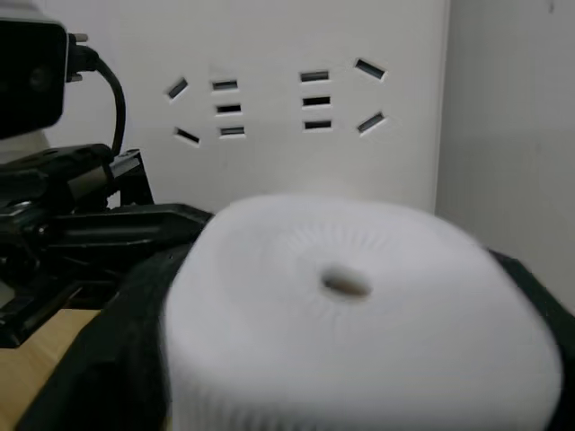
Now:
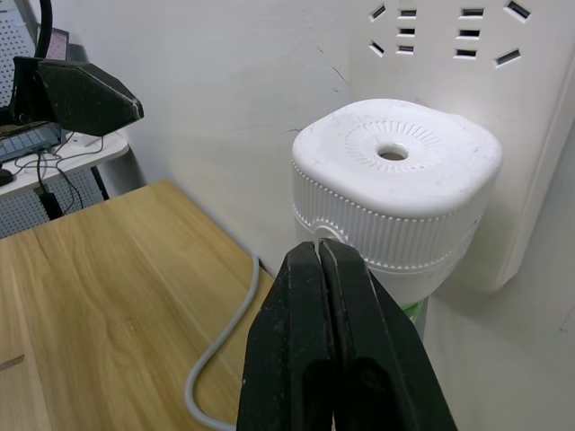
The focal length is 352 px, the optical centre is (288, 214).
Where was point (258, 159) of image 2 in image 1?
hidden
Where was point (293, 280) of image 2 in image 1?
on the gripper
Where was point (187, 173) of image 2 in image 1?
hidden
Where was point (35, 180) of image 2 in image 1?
out of view
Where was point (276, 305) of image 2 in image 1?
on the gripper
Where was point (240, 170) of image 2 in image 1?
hidden
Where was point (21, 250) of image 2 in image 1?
out of view
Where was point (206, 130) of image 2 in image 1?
hidden
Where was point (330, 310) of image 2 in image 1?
on the gripper
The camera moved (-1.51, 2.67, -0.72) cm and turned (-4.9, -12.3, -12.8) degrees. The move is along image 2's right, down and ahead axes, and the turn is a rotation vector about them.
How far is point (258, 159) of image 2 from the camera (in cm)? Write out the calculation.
In image 1: hidden, so can't triangulate
Depth by eye ≈ 32.4 cm
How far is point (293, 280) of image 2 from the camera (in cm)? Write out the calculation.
In image 1: it moves with the camera, so can't triangulate
Depth by eye ≈ 7.3 cm
